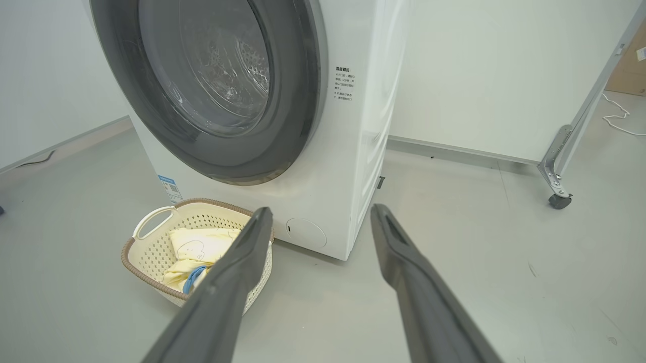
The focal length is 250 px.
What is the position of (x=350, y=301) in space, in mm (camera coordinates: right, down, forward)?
(66, 272, 562)

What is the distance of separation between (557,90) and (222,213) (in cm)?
108.9

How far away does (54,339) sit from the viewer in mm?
486

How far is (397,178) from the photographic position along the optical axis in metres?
0.953

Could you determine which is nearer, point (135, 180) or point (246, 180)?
point (246, 180)

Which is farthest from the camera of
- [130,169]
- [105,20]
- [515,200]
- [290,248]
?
[130,169]

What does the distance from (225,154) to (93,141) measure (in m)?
1.107

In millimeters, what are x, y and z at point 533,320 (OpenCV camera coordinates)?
(462, 306, 527)

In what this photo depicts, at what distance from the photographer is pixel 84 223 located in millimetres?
753

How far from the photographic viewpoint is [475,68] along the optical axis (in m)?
0.826

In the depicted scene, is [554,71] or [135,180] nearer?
[554,71]

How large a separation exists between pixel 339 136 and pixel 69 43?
125.8 cm

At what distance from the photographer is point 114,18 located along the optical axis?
0.438m

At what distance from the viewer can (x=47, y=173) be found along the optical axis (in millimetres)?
980

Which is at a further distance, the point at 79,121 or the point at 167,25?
the point at 79,121

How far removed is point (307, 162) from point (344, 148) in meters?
0.084

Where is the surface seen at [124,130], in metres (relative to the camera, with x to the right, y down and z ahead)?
(-1.023, -0.258, 1.284)

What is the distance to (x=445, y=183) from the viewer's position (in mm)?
927

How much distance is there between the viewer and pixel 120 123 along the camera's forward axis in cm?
125.3

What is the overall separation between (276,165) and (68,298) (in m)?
0.607

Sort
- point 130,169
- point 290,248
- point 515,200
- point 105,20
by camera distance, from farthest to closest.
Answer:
1. point 130,169
2. point 515,200
3. point 290,248
4. point 105,20

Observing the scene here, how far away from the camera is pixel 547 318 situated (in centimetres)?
52.9

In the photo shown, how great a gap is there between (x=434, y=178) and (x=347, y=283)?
56.6cm
